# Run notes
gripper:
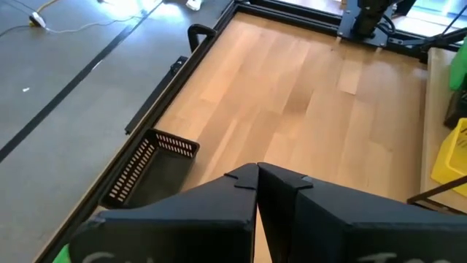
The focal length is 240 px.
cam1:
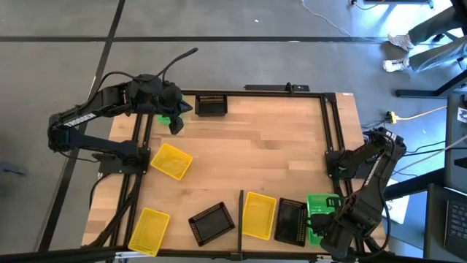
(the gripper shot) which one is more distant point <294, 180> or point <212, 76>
point <212, 76>

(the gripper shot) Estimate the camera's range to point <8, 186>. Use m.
1.369

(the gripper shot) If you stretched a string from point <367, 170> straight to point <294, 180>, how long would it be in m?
0.459

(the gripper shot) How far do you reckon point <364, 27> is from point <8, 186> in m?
1.922

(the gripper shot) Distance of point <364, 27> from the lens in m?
0.620

